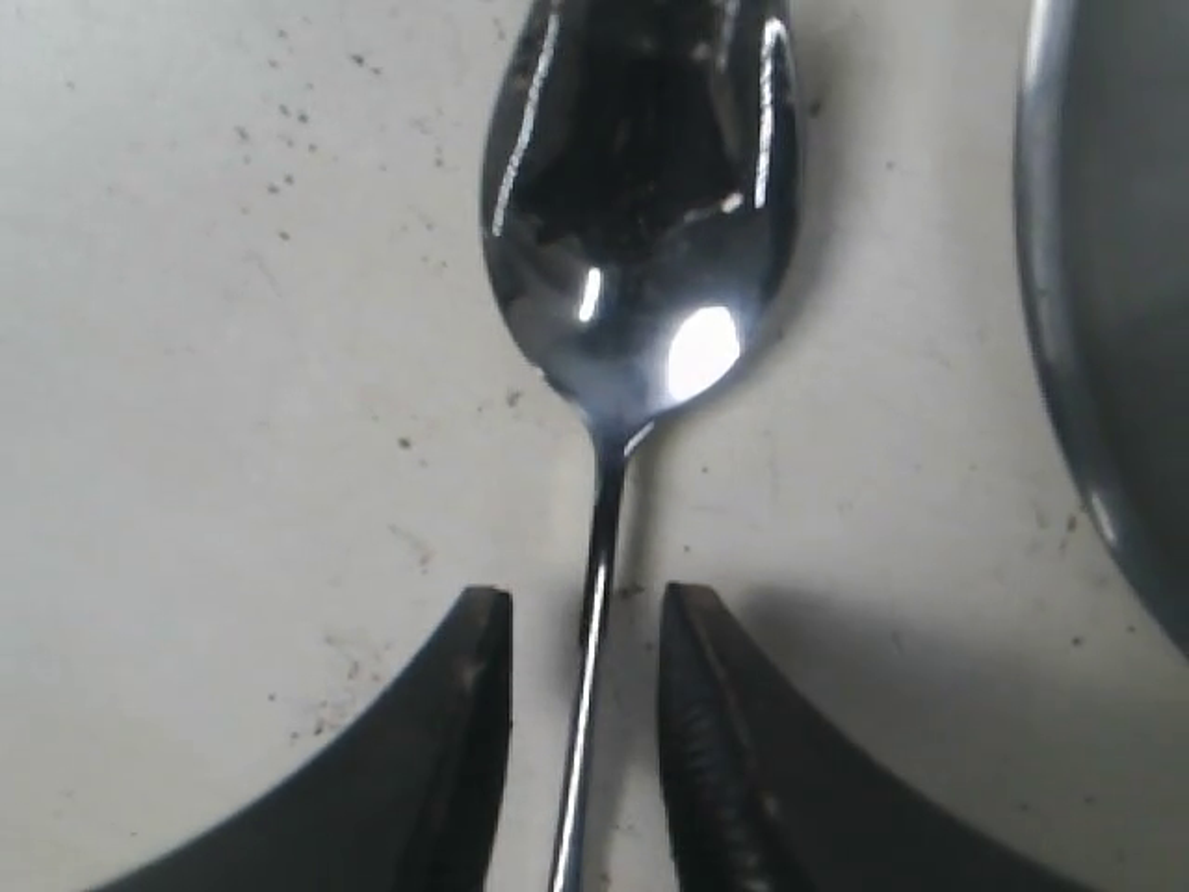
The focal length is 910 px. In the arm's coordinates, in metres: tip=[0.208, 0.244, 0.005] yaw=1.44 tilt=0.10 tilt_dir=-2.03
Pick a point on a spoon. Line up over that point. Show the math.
Spoon: at (641, 196)
Spot straight below the gripper: (594, 605)
Error right in the picture ~ 0.004 m
Error up in the picture ~ 0.058 m
Picture right, in the arm's axes = (cos(yaw), sin(yaw)) = (cos(1.44), sin(1.44)) = (0.130, 0.991)
Picture up, in the arm's axes = (-sin(yaw), cos(yaw)) = (-0.991, 0.130)
Move = error right * picture right + error up * picture up = 0.004 * (0.130, 0.991) + 0.058 * (-0.991, 0.130) = (-0.057, 0.012) m
Goal = tip + move = (0.208, 0.244) + (-0.057, 0.012) = (0.151, 0.256) m
Distance to move = sqrt((-0.057)**2 + 0.012**2) = 0.058 m
Lined up before moving (within 0.02 m)? 0.058 >= 0.02, so no
